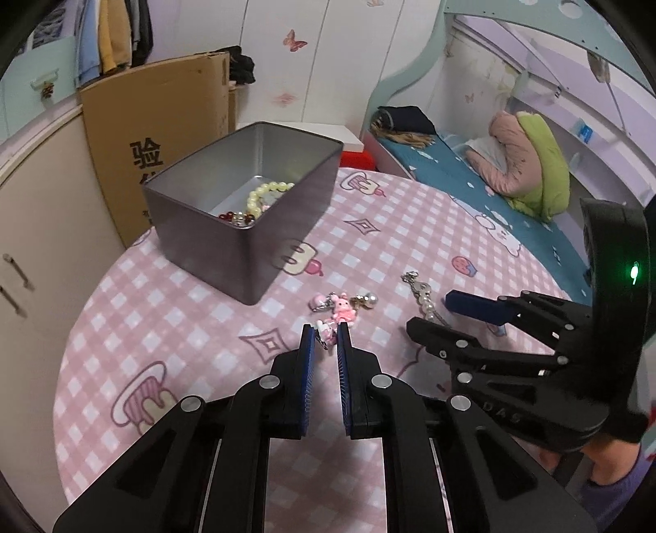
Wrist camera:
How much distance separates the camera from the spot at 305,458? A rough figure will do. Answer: about 0.11 m
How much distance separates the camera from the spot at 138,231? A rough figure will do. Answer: about 0.76 m
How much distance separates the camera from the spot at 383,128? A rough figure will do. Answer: about 1.18 m
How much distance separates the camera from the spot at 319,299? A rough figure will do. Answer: about 0.18 m
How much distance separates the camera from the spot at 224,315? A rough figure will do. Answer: about 0.16 m
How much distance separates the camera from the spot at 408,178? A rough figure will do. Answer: about 1.02 m
